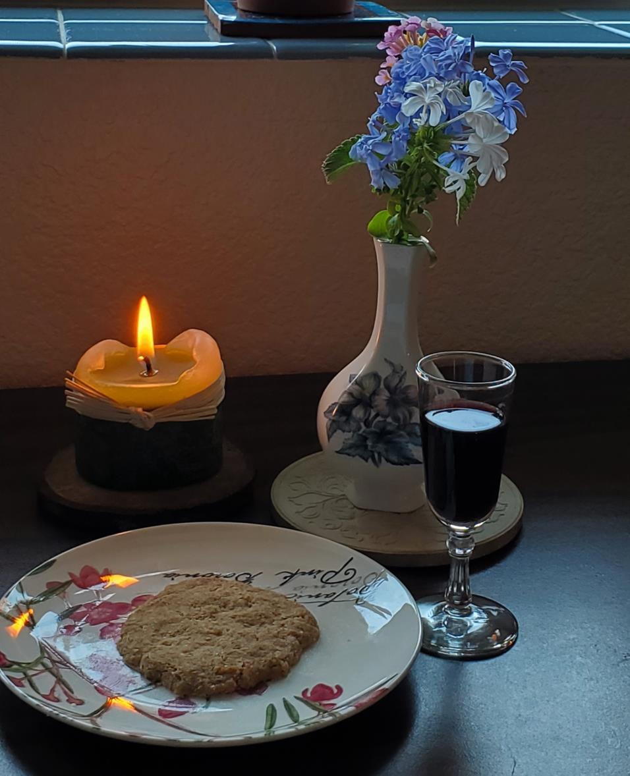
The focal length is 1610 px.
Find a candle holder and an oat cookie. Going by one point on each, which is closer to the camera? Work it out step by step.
Candle holder: at (145, 463), depth ≈ 86.0 cm
Oat cookie: at (215, 637), depth ≈ 72.5 cm
Comparison: 72.5 < 86.0
Closer to the camera: oat cookie
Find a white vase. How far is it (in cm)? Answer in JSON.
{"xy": [380, 397], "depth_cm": 84.7}
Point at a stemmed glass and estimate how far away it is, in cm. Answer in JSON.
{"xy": [464, 491], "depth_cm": 75.9}
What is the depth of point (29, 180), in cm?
97.4
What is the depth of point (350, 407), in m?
0.851
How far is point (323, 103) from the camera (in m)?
0.995
